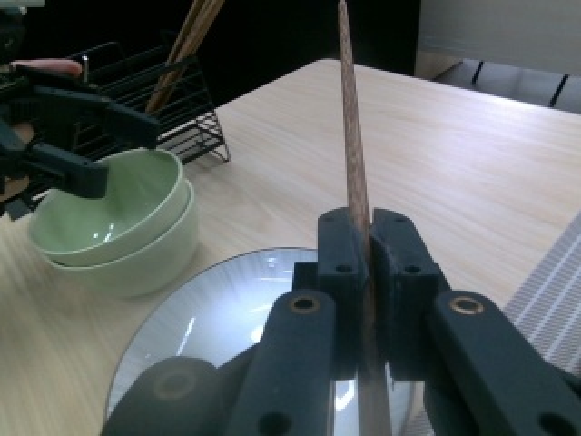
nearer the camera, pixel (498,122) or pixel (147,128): Pixel (147,128)
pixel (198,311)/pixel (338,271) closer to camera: Pixel (338,271)
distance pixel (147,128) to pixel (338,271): 0.27 m
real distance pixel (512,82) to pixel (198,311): 2.09 m
